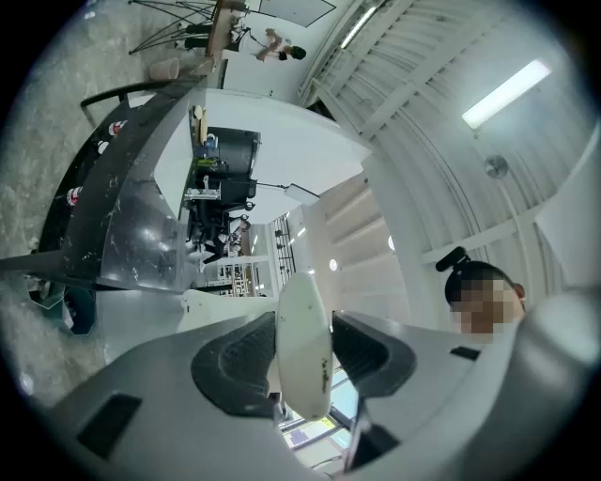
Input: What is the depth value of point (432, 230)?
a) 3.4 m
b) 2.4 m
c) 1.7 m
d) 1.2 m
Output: d)
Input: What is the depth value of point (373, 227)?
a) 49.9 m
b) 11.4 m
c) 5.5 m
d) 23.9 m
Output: c)
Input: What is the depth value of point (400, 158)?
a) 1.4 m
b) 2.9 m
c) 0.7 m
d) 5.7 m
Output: a)
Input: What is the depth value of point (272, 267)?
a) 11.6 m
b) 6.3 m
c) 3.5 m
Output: b)
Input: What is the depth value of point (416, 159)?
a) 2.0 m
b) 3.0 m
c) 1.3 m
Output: c)
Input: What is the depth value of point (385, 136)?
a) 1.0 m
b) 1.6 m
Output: b)
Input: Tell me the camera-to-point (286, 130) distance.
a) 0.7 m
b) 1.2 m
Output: b)
